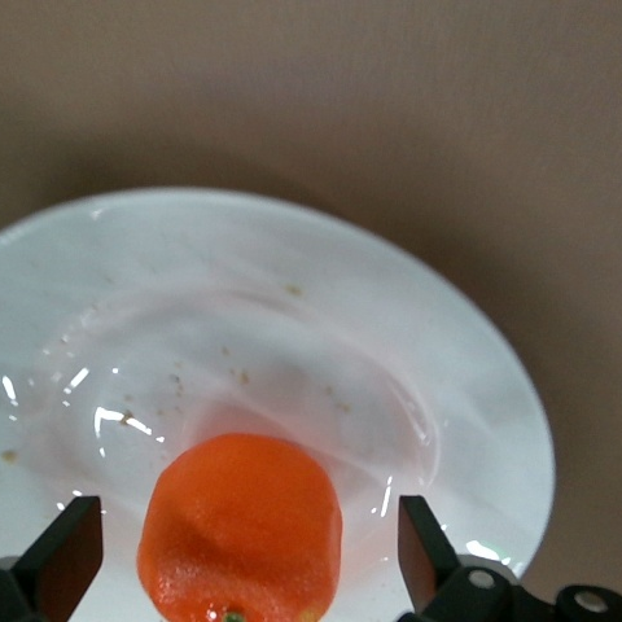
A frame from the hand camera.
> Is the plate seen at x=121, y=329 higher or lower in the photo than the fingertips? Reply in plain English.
In the photo, the plate seen at x=121, y=329 appears higher than the fingertips.
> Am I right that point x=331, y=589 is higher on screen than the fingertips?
No.
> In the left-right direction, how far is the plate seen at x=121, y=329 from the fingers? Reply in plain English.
Approximately 4.6 centimeters left.
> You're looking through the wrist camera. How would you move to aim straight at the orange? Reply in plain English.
0.2 centimeters left and 0.3 centimeters down should do it.
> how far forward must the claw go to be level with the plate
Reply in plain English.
It's 1.6 centimeters.
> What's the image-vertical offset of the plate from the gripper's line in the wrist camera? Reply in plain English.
It's 5.6 centimeters up.
